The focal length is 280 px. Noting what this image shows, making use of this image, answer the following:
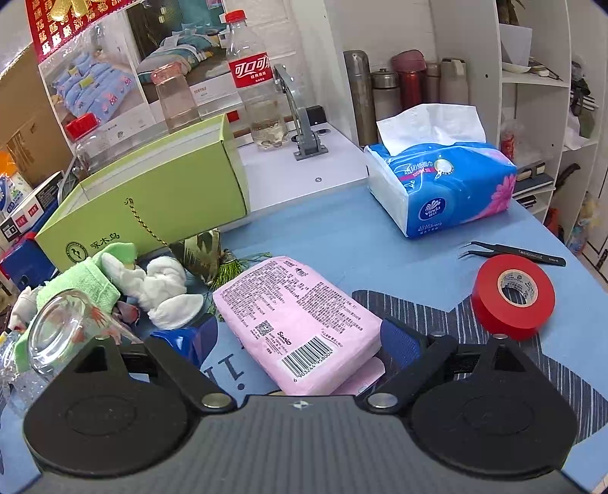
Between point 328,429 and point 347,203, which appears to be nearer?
point 328,429

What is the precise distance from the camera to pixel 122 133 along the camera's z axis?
0.464 m

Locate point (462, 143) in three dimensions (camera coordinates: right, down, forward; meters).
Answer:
(0.160, -0.105, 0.234)

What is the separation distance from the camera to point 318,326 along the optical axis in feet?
0.539

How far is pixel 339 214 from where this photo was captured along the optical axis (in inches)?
11.67

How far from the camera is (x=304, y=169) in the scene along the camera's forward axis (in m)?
0.368

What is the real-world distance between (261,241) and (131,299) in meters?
0.144

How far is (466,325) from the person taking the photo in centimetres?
17.4

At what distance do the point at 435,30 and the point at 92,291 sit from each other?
2.576ft

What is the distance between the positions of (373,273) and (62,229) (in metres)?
0.350

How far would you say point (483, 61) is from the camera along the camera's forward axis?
38.1 cm

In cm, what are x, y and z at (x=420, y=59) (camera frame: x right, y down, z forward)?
(25.6, -40.4, 46.8)

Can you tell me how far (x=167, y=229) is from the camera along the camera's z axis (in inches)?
11.44

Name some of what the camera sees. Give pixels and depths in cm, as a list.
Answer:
- pink packet [296, 327]: 16.6 cm
- green box [152, 205]: 26.9 cm

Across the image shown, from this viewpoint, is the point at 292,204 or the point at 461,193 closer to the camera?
the point at 461,193

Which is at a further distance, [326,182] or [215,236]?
[326,182]

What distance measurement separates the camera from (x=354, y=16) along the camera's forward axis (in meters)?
0.438

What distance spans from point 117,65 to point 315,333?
58.8cm
